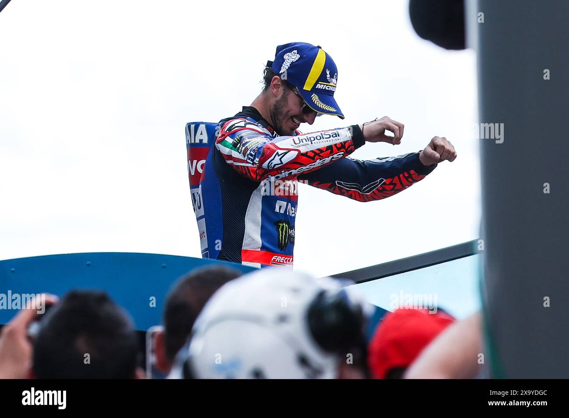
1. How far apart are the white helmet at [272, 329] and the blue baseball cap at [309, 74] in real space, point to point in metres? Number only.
1.25
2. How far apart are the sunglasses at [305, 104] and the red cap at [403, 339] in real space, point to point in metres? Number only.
1.20
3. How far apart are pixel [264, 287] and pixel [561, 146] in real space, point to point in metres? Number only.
0.61
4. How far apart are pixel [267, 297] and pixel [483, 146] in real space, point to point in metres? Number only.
0.49
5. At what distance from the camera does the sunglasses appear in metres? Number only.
3.19
